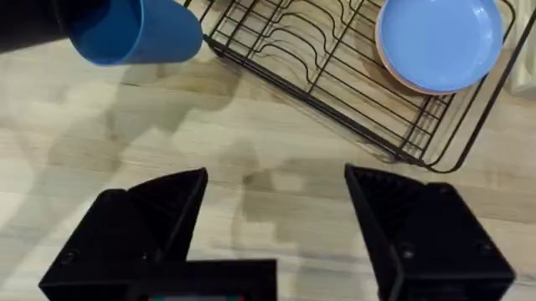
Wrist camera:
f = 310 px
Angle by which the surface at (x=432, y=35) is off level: 4°
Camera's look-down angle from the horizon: 85°
